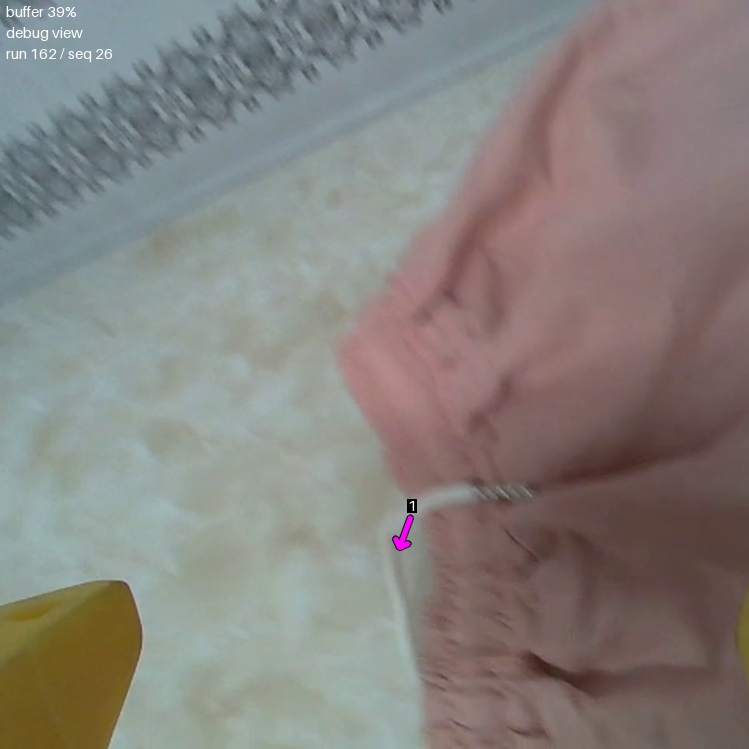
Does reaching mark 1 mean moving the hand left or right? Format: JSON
{"estimate": "left"}

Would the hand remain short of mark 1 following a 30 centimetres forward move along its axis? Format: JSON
{"estimate": false}

